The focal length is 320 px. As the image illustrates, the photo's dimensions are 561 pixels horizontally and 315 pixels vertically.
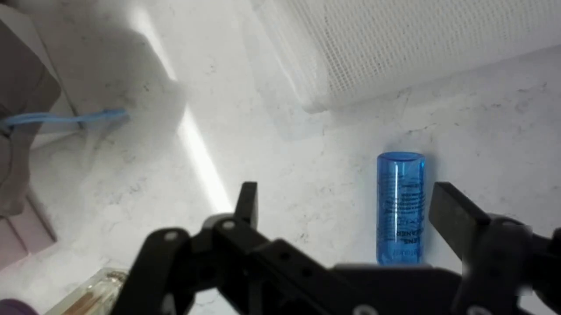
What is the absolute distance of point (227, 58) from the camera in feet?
0.77

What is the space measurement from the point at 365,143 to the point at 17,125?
0.21 metres

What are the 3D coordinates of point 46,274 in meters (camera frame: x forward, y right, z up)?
(0.281, -0.206, -0.102)

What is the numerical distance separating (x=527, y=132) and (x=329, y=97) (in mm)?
139

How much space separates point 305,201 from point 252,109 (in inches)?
3.20

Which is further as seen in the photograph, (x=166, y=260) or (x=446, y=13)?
(x=446, y=13)

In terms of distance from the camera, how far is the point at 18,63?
6.54 inches

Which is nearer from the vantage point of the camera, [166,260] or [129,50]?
[166,260]

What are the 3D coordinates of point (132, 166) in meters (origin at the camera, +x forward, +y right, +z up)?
(0.256, -0.120, -0.006)

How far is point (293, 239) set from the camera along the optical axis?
25.4cm

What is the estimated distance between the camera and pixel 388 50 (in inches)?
8.75

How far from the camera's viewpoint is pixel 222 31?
231mm

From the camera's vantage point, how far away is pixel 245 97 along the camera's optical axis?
0.24 metres

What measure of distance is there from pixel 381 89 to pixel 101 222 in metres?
0.25

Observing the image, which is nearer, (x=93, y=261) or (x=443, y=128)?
(x=443, y=128)

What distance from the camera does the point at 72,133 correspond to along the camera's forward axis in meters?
0.26

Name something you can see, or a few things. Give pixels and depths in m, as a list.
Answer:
- blue bottle (401, 210): 0.215 m

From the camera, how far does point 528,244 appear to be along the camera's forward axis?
10.5cm
